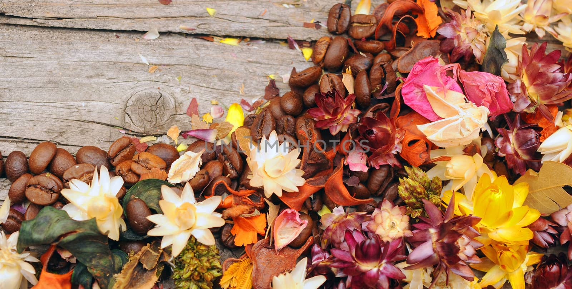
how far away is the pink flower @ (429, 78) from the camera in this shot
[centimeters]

15.6 centimeters

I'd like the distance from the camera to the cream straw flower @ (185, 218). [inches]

5.4 inches

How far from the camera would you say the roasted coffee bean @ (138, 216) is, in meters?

0.142 meters

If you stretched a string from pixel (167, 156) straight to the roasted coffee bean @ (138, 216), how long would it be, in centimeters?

2.6 centimeters

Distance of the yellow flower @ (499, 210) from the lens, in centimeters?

14.5 centimeters

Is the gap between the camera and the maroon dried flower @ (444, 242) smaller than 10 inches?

yes

